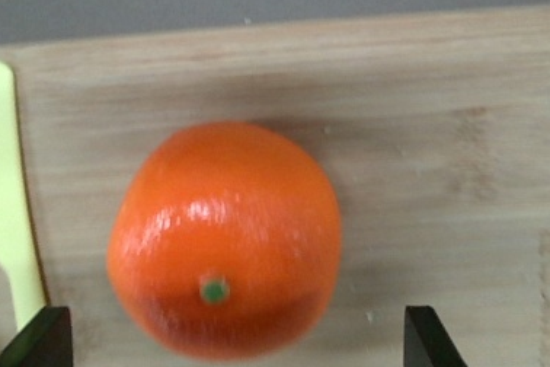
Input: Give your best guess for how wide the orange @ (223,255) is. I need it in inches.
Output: 3 inches
